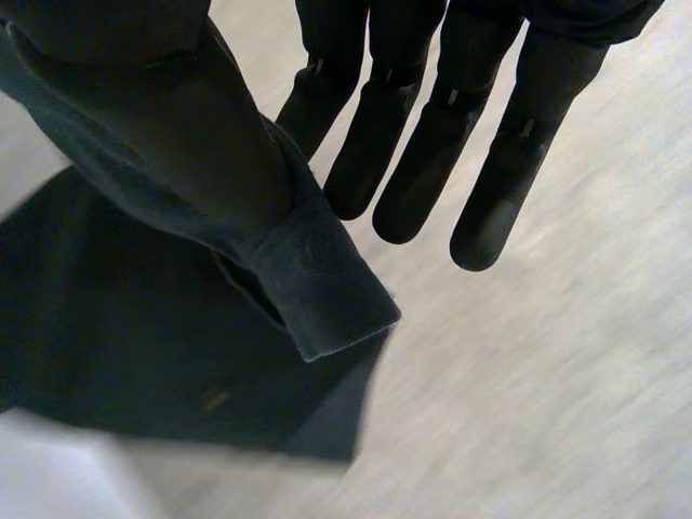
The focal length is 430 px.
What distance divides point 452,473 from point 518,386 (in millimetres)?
136

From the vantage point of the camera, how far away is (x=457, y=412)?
1.772 feet

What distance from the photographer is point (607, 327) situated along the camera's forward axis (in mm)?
535

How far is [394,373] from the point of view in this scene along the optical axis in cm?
55.9

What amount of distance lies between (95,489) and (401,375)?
0.395 meters

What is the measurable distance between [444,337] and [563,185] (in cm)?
26.0

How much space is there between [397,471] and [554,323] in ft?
0.902

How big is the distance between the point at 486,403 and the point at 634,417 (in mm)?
175

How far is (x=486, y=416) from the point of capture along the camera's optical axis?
1.755 feet

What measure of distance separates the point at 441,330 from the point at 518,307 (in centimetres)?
10.3

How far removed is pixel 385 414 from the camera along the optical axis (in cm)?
55.1

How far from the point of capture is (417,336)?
563 millimetres

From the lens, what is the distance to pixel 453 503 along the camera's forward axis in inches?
20.54

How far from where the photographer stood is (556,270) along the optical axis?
1.816 ft

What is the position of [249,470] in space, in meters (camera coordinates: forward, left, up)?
(0.561, 0.123, -0.285)

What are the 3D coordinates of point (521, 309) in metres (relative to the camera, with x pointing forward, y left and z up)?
(0.551, -0.233, -0.070)

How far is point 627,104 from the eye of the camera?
1.888 ft

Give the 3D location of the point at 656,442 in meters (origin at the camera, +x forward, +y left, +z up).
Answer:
(0.506, -0.378, -0.224)
